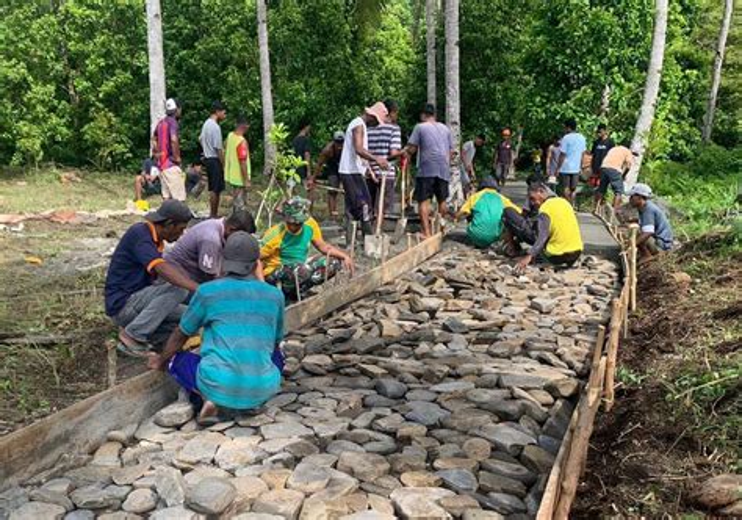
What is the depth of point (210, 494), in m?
3.004
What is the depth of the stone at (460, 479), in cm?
330.7
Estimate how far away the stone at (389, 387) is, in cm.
449.6
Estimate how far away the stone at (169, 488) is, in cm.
311.9
